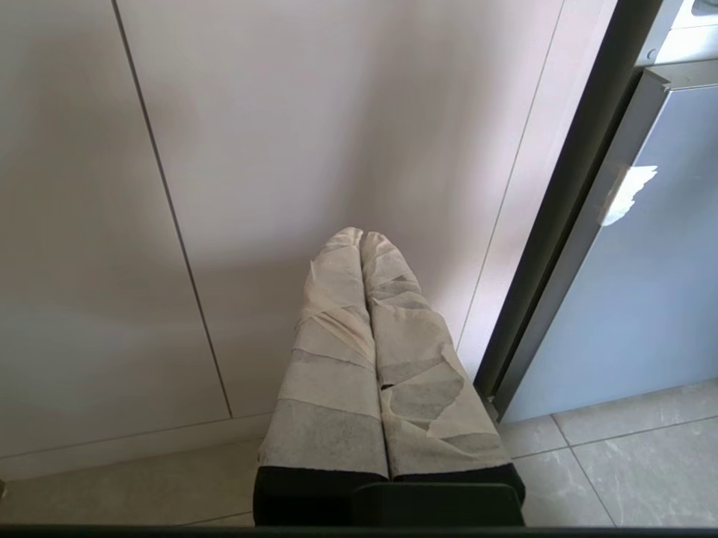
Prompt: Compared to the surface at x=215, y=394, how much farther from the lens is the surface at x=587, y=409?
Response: It's 27.4 cm farther away.

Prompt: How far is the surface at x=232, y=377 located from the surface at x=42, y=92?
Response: Approximately 55.8 cm.

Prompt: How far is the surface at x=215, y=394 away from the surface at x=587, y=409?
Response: 83.5 cm or so.

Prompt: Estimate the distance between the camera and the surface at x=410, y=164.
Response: It's about 63.9 cm away.

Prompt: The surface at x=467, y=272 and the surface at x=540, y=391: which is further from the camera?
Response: The surface at x=540, y=391 is further.

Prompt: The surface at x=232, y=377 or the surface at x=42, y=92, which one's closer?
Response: The surface at x=42, y=92.

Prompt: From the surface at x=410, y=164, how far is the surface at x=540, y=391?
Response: I'd say 61.2 cm.

